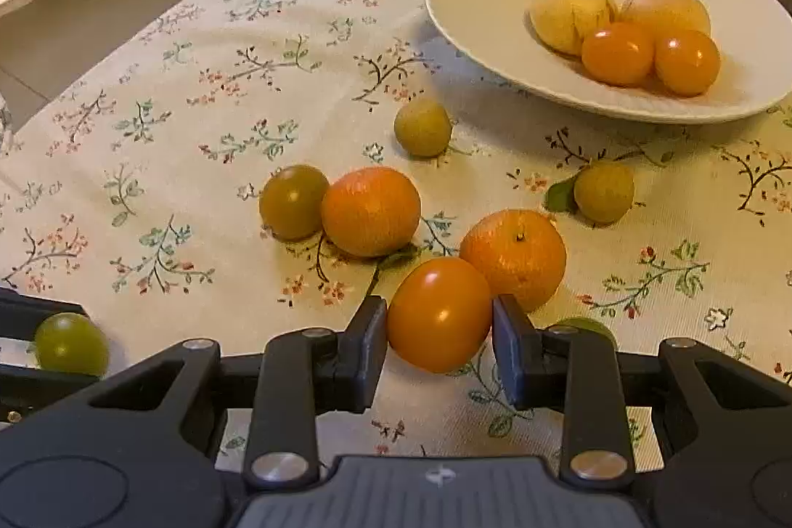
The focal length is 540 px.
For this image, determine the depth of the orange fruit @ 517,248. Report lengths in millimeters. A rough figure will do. Its depth is about 182 millimetres.
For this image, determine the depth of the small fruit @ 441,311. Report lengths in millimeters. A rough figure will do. Its depth is about 135 millimetres.
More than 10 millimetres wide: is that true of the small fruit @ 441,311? Yes
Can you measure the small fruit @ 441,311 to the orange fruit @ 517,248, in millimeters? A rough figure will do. ~54 millimetres
